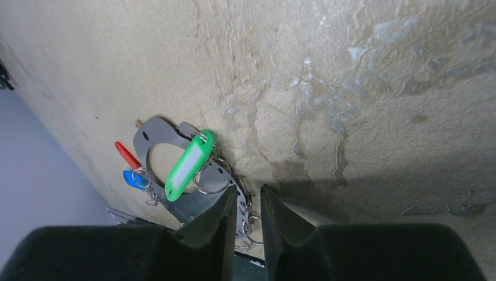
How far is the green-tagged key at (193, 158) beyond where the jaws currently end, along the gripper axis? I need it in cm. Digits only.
1.4

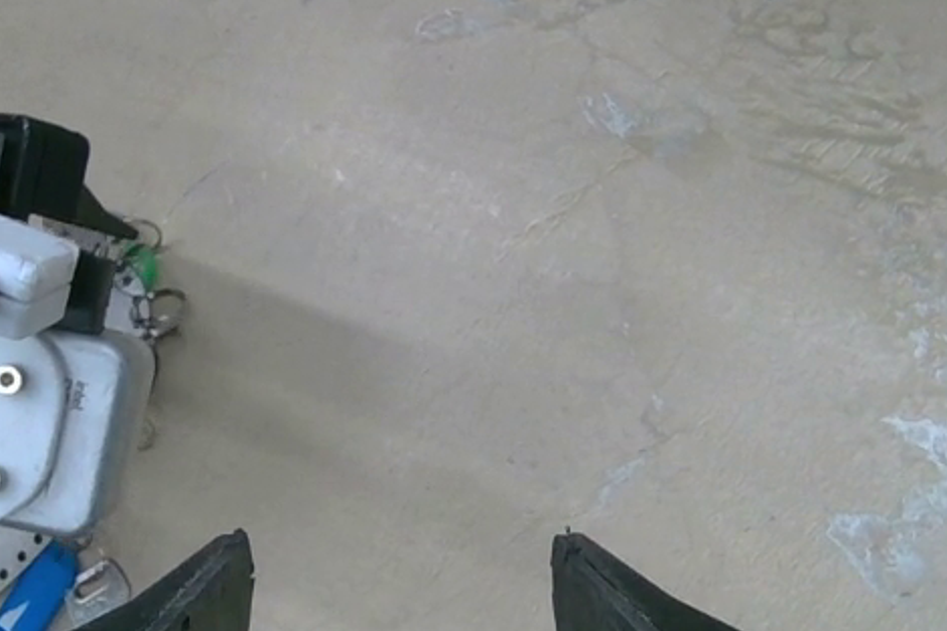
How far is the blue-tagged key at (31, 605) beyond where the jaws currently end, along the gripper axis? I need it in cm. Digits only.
8.1

